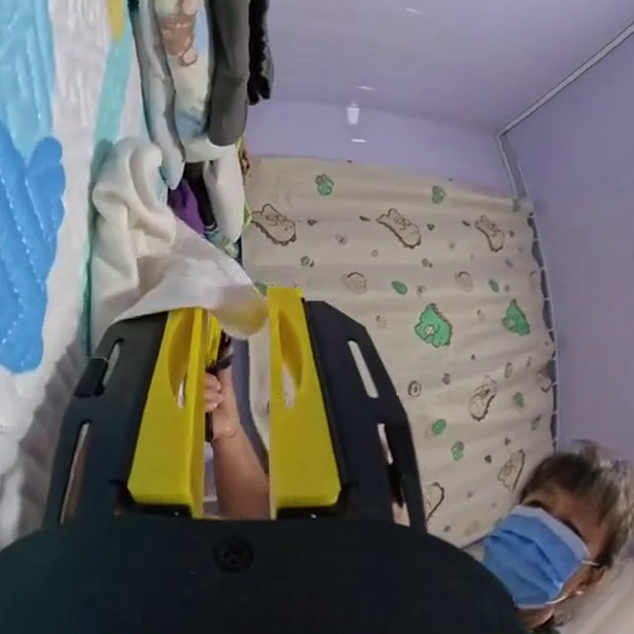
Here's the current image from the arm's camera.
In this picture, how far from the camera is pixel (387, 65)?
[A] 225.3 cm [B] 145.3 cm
[B] 145.3 cm
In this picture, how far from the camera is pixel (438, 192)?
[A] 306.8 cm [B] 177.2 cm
[B] 177.2 cm
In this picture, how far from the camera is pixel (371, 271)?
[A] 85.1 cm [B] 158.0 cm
[B] 158.0 cm
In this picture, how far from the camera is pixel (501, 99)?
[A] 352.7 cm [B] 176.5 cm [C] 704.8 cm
[B] 176.5 cm
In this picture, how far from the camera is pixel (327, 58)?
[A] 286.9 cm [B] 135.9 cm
[B] 135.9 cm
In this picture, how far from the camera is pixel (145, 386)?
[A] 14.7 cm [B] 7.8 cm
[B] 7.8 cm
